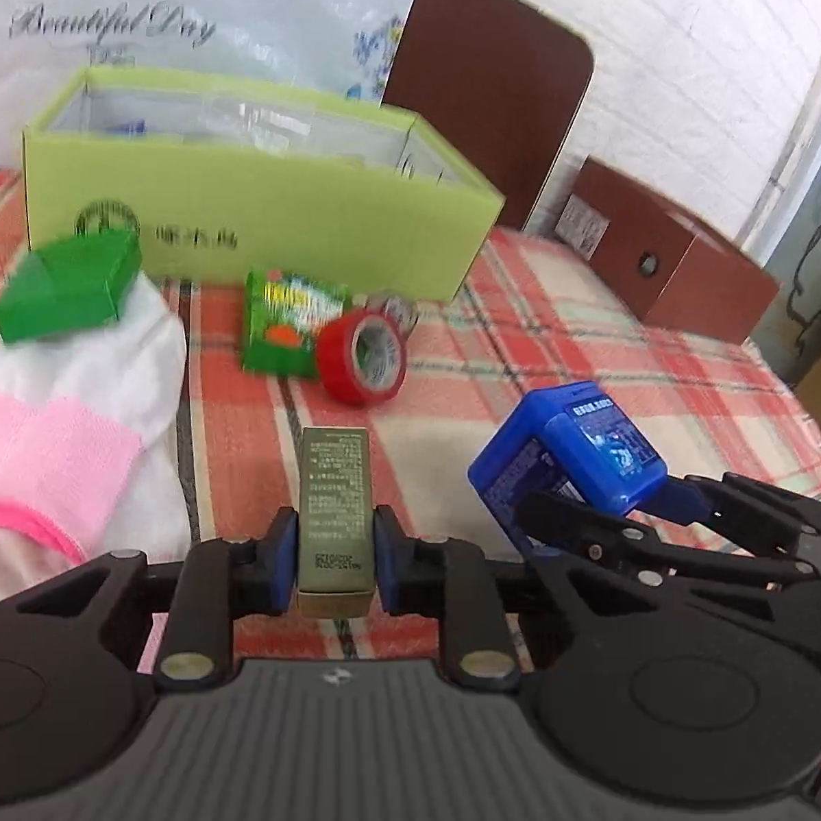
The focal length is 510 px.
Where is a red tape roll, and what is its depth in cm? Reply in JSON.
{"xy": [360, 349], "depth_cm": 24.8}
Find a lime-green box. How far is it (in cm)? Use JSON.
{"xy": [231, 179], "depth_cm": 24.1}
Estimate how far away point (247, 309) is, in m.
0.261
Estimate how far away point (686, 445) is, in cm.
33.0
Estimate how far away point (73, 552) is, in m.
0.143
